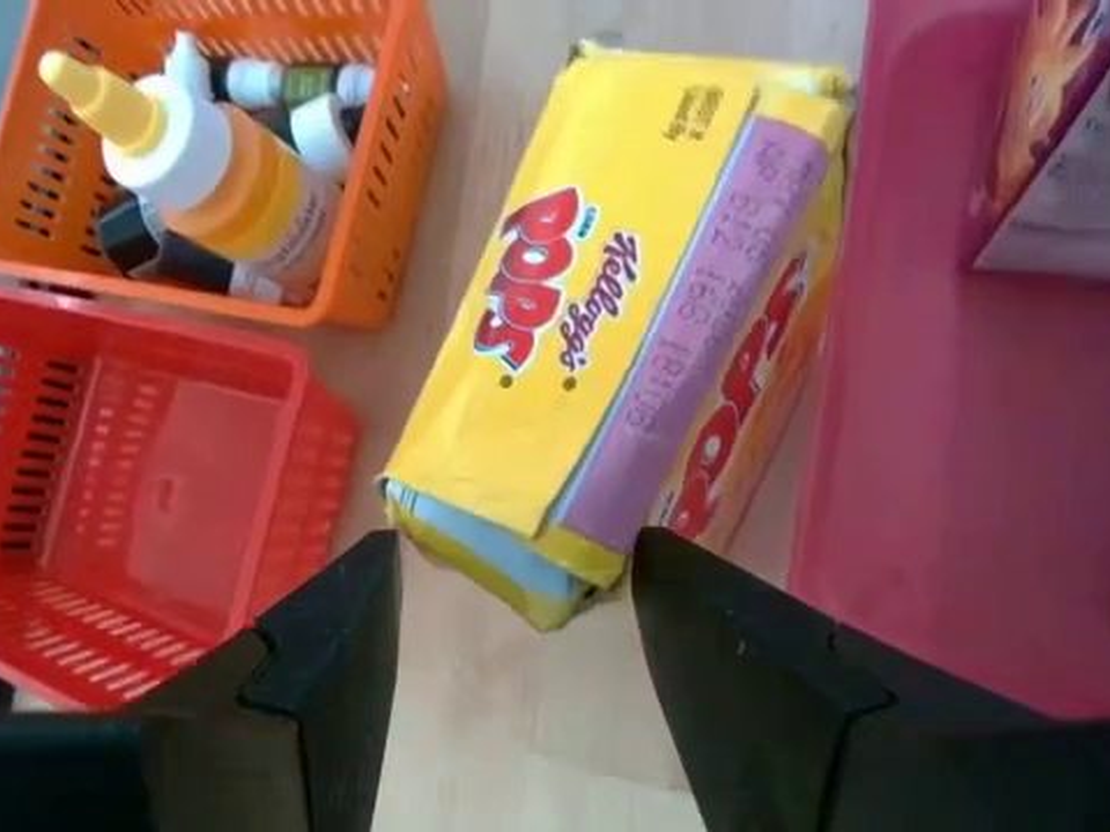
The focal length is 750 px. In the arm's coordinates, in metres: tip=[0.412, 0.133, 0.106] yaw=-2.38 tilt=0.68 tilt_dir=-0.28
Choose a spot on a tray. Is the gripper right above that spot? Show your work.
Tray: pixel (900, 532)
Spot straight below the gripper: (512, 554)
Error right in the image ≈ 0.066 m
Error up in the image ≈ 0.009 m
Image right, in the arm's axes = (cos(yaw), sin(yaw)) = (cos(-2.38), sin(-2.38)) = (-0.724, -0.690)
Image up, in the arm's axes = (-sin(yaw), cos(yaw)) = (0.690, -0.724)
Move = error right · image right + error up · image up = 0.066 · (-0.724, -0.690) + 0.009 · (0.690, -0.724) = (-0.042, -0.052) m
New position = tip + move = (0.412, 0.133) + (-0.042, -0.052) = (0.370, 0.081) m
Distance to move = √((-0.042)² + (-0.052)²) = 0.067 m
Lined up (within 0.02 m)? 0.067 ≥ 0.02, so no
